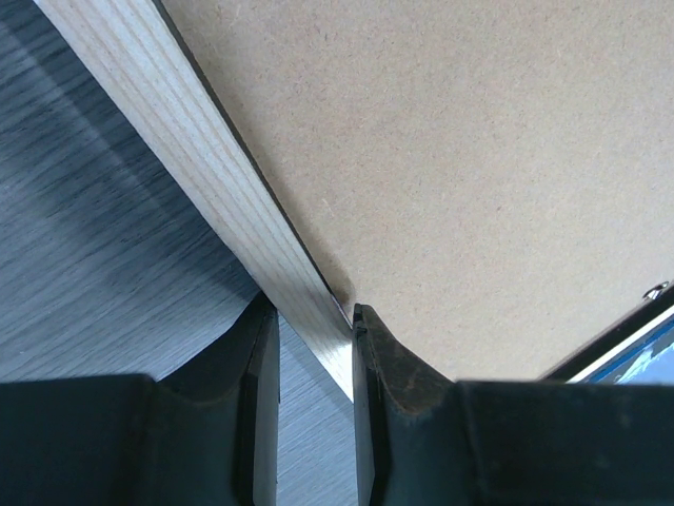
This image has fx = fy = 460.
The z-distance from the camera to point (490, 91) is 134 millimeters.
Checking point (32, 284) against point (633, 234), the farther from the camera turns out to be point (633, 234).
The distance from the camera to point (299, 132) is 117 millimeters.
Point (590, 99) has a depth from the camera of 156 millimeters.
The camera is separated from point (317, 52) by 105 millimeters.
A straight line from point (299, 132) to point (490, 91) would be 60 millimeters long.
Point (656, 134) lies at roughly 186 millimeters from the camera.
